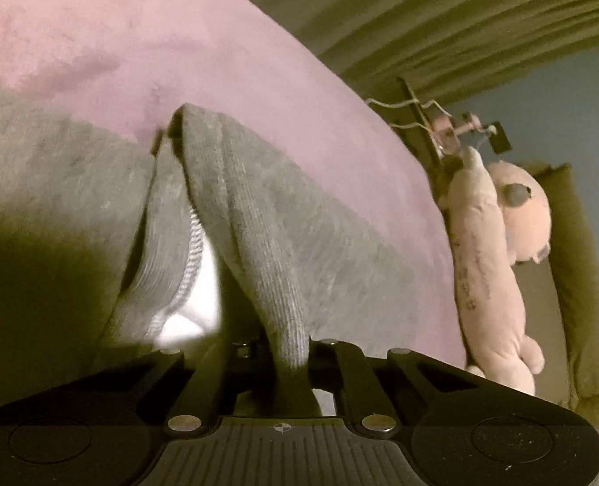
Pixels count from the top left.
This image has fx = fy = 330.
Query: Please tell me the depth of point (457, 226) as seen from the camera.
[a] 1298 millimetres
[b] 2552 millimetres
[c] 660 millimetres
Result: [c]
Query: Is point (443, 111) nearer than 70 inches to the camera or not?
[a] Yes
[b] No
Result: [a]
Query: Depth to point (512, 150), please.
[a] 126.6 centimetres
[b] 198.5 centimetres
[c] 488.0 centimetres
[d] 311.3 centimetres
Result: [a]
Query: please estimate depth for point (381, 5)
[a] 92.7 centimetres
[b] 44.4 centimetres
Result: [a]
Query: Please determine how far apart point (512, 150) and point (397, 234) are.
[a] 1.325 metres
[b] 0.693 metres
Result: [a]
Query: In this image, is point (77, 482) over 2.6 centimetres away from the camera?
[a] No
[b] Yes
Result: [b]
